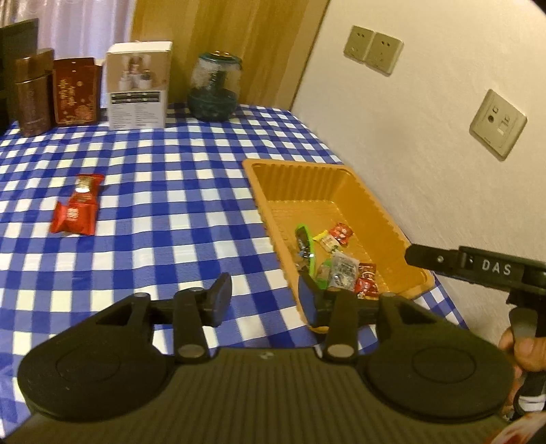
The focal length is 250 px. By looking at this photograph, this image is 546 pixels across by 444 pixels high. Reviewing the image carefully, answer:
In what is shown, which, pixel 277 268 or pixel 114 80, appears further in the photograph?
pixel 114 80

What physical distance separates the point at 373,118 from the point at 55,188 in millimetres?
641

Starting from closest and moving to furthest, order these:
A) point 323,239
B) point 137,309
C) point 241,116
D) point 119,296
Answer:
1. point 137,309
2. point 119,296
3. point 323,239
4. point 241,116

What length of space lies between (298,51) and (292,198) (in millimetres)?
492

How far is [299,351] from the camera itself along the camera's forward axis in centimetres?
6.1

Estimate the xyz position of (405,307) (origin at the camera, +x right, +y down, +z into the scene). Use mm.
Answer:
(52, 34, 80)

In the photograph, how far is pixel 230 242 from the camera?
34.5cm

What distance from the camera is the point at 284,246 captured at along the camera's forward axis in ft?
0.905

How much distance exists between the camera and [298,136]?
0.642 metres

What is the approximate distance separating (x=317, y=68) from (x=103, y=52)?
3.823 feet

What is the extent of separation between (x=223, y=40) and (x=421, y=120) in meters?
0.508

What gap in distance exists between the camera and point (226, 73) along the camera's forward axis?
1.667ft

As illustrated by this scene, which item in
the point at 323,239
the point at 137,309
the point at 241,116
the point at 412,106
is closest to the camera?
the point at 137,309

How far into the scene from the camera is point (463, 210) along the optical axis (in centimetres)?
34.0

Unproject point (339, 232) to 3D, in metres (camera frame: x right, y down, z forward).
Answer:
(0.117, 0.026, 0.388)

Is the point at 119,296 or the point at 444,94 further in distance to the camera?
the point at 444,94

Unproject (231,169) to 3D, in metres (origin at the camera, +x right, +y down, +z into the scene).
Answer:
(-0.063, -0.086, 0.466)

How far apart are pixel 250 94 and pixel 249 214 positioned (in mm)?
462

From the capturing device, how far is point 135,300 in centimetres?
8.3

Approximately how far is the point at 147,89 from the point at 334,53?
480 millimetres

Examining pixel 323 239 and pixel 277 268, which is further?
pixel 323 239

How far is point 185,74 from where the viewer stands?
567mm

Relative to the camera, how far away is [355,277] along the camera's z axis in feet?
1.054
